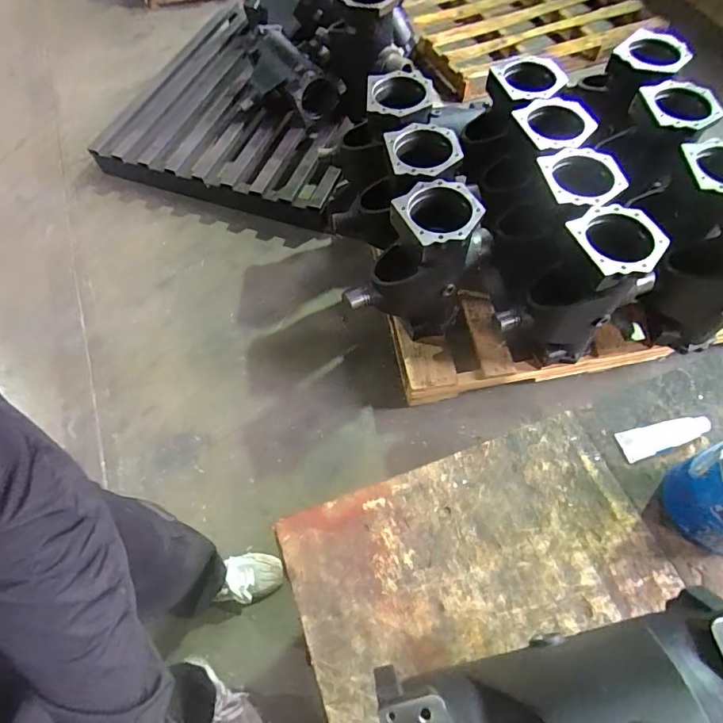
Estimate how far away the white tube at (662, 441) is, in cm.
79.9
